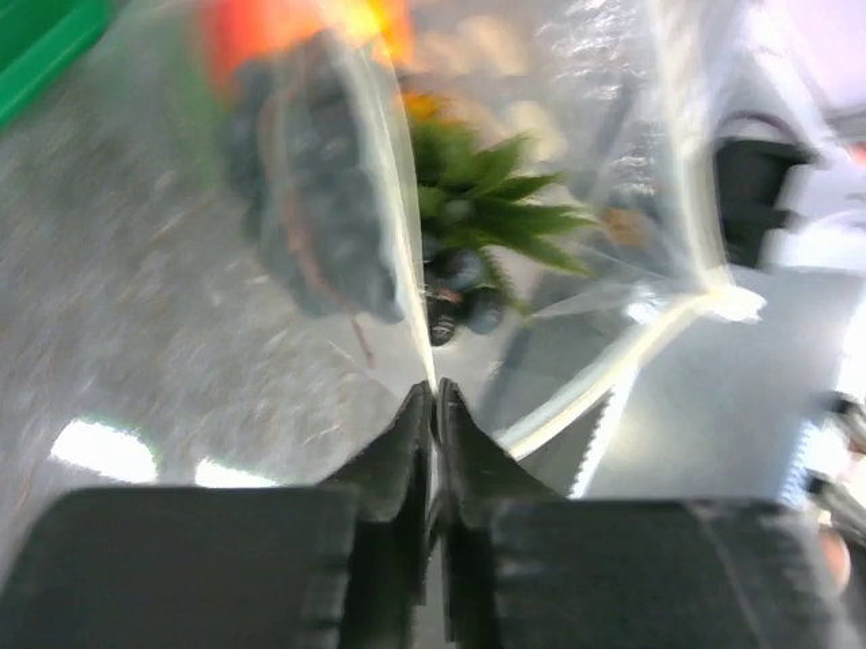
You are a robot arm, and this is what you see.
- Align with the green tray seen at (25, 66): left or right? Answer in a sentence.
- I'd say left.
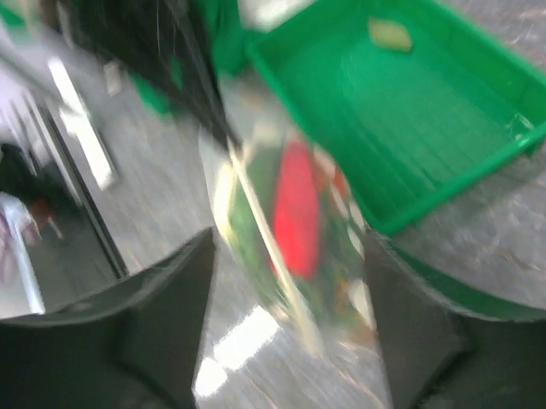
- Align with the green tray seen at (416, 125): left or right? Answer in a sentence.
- I'd say right.
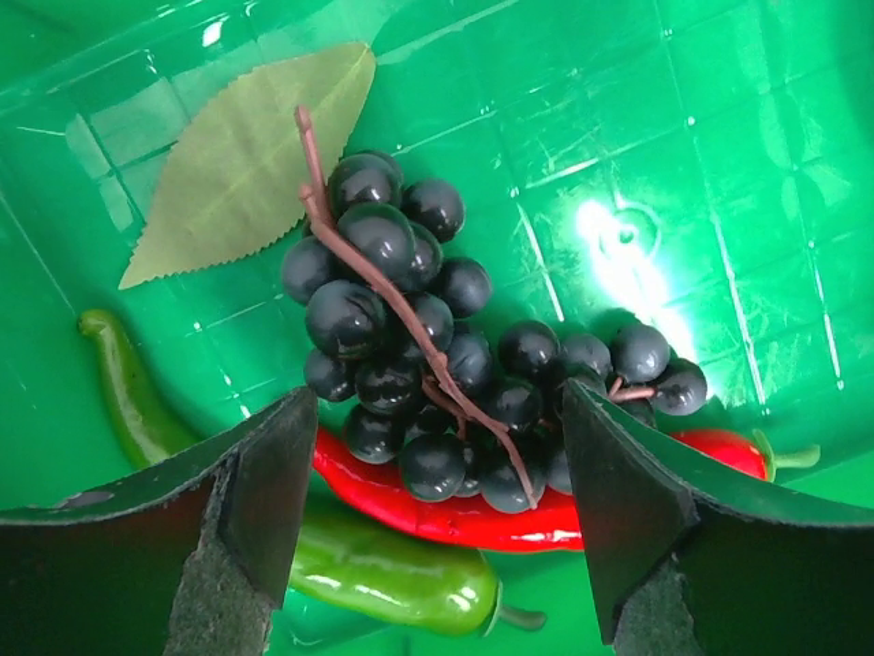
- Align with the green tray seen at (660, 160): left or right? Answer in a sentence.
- I'd say right.
